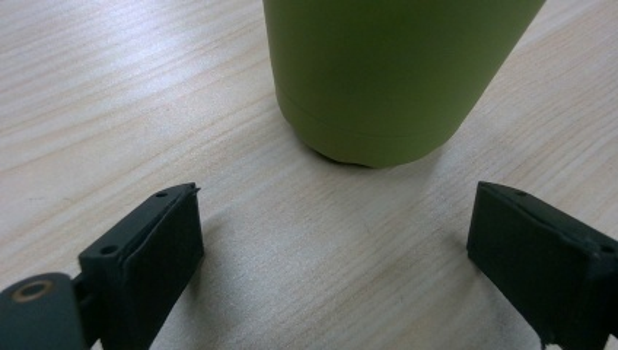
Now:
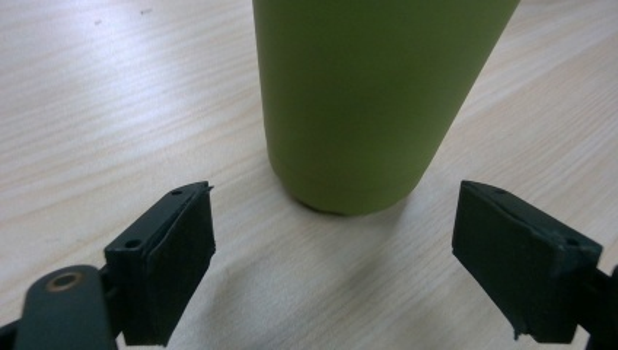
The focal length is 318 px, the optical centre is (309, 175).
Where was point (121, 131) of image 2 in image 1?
[109, 75]
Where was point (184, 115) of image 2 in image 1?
[179, 55]
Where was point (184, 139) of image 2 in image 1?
[180, 82]
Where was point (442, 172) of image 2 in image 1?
[485, 116]
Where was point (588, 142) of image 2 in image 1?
out of view
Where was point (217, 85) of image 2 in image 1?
[217, 18]
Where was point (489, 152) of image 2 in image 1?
[543, 91]
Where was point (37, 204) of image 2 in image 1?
[18, 159]
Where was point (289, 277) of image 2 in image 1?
[303, 239]
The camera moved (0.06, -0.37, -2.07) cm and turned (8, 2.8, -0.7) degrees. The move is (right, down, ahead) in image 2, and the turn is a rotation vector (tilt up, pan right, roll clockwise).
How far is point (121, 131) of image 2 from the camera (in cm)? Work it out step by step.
Match in image 1: (109, 75)
Lens distortion: small
With the camera's turn undone = (109, 75) rotated by (-8, -2.8, 0.7) degrees = (95, 117)
Parallax in x = 95 - 121 = -26 px
Pixels from centre = 95 - 309 = -214 px
Depth = (focal length * move right - pixels from centre * move ahead) / parallax = (318 * 0.06 - (-214) * (-2.07)) / (-26) = (19.08 - 442.98) / (-26) = -423.9 / (-26) = 16.3 cm
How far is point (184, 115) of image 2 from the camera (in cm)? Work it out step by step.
Match in image 1: (179, 55)
Lens distortion: small
With the camera's turn undone = (179, 55) rotated by (-8, -2.8, 0.7) degrees = (168, 100)
Parallax in x = 168 - 184 = -16 px
Pixels from centre = 168 - 309 = -141 px
Depth = (focal length * move right - pixels from centre * move ahead) / parallax = (318 * 0.06 - (-141) * (-2.07)) / (-16) = (19.08 - 291.87) / (-16) = -272.79 / (-16) = 17.0 cm
